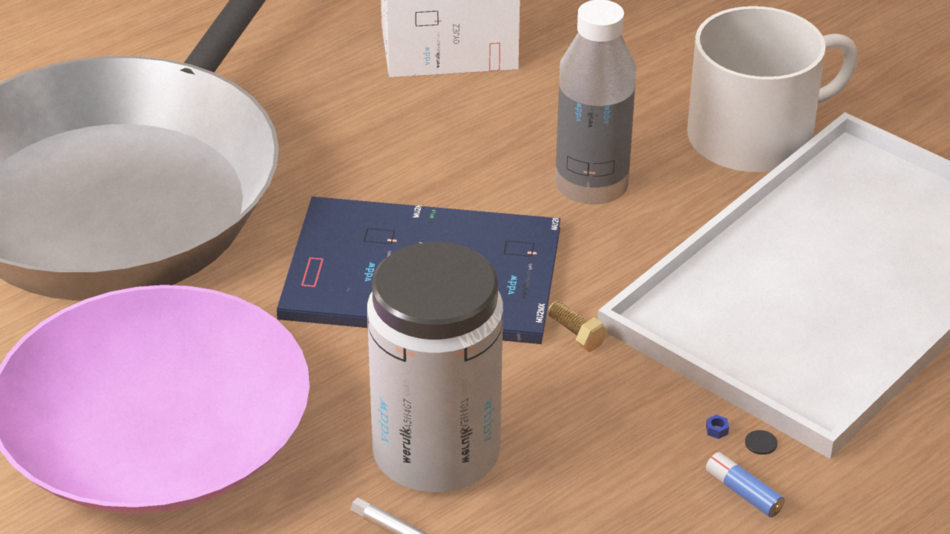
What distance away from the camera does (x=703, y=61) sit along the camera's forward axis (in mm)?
1427

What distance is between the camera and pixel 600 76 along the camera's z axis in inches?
53.61

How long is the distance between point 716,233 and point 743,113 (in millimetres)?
92

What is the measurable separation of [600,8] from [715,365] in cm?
24.9

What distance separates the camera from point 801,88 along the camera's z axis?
4.658 feet

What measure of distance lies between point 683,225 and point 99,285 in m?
0.40

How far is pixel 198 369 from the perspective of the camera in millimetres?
1287

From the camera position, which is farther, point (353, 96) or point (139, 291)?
point (353, 96)

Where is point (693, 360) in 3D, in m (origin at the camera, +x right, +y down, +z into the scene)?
(0.136, 0.059, 1.286)

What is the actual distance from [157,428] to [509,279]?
0.833ft

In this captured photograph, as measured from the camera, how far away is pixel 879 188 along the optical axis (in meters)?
1.44

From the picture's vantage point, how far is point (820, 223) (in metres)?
1.41

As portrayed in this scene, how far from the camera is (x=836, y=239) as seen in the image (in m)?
1.40

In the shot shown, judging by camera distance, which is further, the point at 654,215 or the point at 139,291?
the point at 654,215

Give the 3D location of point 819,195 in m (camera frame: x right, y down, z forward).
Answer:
(0.239, -0.050, 1.432)

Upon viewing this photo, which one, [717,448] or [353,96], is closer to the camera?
[717,448]

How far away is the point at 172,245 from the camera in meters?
1.39

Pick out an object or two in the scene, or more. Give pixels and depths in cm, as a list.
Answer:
- coin [761, 442]: 125.0 cm
- tray [808, 287]: 135.8 cm
